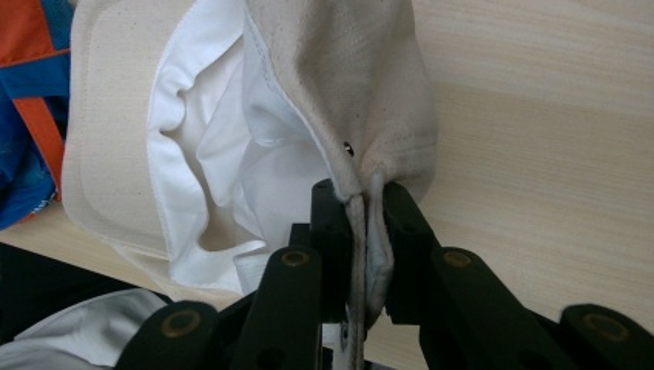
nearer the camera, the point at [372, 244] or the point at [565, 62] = The point at [372, 244].
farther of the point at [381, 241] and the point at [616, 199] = The point at [616, 199].
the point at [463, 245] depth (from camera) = 20.5cm.
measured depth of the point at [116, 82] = 24.2cm.
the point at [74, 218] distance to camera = 25.1cm.
